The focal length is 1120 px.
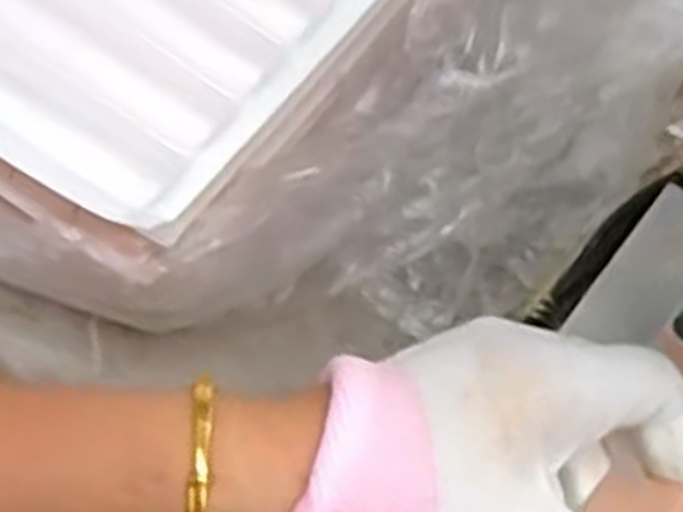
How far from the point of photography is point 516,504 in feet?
1.024

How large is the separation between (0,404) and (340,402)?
9.9 cm

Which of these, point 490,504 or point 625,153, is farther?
point 625,153

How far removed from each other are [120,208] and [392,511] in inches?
5.70

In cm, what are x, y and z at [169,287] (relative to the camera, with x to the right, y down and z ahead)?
(-6.5, 1.2, 41.7)

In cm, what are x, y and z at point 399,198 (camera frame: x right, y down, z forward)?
(2.4, -2.5, 47.2)

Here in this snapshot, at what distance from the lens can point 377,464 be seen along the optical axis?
0.302 metres

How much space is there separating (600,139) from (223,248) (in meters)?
0.204

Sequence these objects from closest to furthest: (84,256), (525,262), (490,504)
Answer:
(490,504), (84,256), (525,262)

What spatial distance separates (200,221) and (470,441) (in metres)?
0.146

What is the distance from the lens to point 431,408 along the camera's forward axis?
308mm

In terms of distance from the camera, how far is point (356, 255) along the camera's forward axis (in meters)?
0.475

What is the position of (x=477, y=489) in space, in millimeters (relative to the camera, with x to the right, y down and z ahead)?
(36, 62, 307)

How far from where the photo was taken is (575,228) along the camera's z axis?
0.520m

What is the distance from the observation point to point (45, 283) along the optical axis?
0.411 m

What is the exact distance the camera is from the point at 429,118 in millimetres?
421

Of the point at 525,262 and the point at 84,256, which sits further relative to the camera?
the point at 525,262

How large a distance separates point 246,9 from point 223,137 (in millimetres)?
70

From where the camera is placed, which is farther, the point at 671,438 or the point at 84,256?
the point at 84,256

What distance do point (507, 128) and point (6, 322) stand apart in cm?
23.4

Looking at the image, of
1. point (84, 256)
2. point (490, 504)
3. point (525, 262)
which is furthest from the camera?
point (525, 262)

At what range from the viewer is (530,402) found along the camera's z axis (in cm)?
31.0

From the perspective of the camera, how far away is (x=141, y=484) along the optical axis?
31.4 cm
